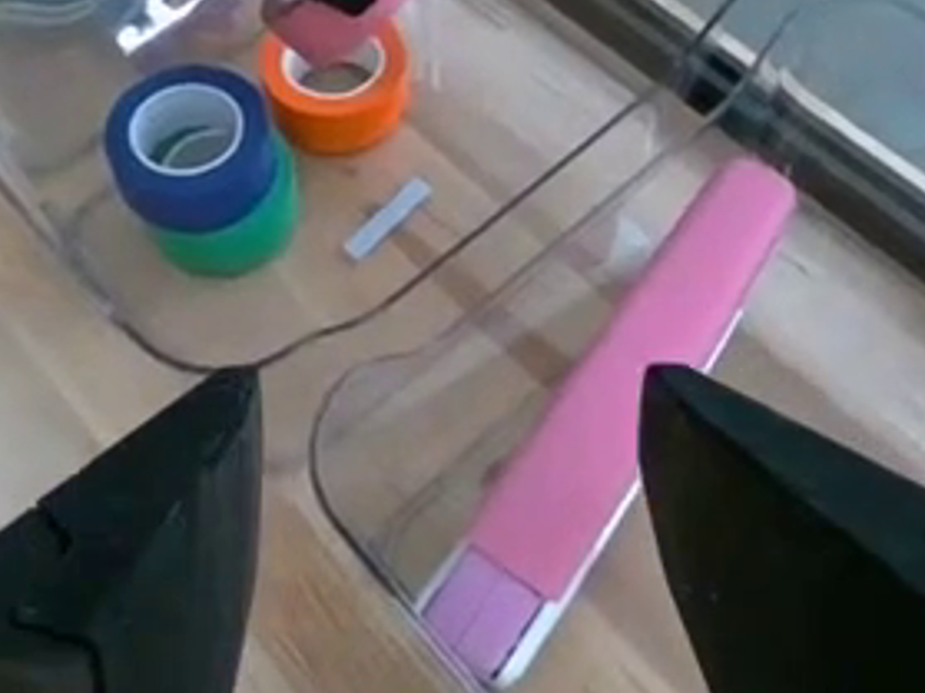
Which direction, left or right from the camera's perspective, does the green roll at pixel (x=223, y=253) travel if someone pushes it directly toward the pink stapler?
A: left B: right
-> B
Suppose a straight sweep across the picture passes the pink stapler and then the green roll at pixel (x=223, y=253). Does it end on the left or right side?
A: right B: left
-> B
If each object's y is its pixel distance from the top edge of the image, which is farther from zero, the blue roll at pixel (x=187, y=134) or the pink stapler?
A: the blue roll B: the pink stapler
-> B
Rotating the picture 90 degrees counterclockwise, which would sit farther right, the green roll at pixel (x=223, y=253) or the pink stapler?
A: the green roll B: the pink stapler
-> B
